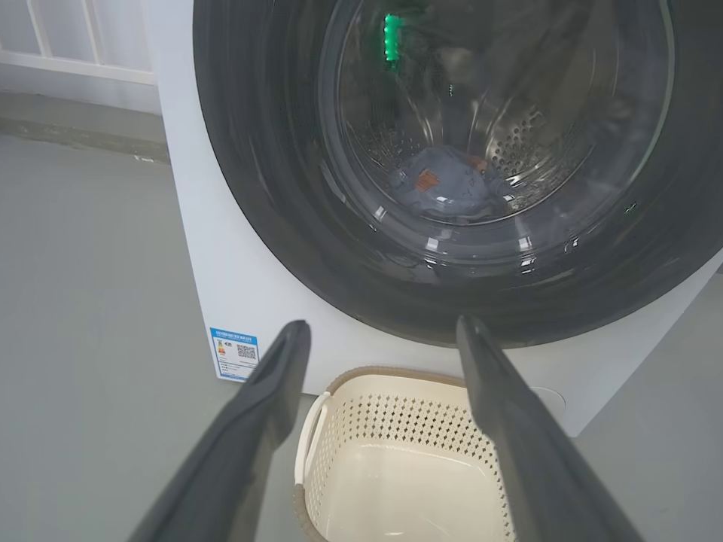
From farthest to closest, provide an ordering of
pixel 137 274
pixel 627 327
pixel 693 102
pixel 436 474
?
pixel 137 274, pixel 436 474, pixel 627 327, pixel 693 102

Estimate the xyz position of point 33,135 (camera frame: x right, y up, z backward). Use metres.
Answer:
(-0.908, 0.377, -1.037)

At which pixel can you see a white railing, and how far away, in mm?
(33,60), 986 mm

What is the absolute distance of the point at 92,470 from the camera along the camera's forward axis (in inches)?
18.53

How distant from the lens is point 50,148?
1026 millimetres

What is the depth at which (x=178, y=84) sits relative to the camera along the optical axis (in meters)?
0.336

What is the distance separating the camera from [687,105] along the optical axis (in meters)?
0.249

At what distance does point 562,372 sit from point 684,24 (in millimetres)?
392

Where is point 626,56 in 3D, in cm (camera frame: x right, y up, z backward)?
(21.5, 17.5, -26.7)

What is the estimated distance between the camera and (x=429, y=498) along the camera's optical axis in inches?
19.03

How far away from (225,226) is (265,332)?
0.160 meters

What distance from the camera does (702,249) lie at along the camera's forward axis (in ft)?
0.940

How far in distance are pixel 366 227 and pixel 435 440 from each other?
1.136 feet

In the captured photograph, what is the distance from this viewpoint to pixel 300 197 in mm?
350

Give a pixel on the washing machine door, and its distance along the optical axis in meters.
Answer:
(267, 150), 0.329 meters

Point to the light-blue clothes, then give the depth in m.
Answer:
[440, 189], 0.439 m

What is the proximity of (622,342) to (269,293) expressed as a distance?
0.437m

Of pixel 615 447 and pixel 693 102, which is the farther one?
pixel 615 447

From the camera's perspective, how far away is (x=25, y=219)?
0.813m

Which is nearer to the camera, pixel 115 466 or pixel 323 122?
pixel 323 122
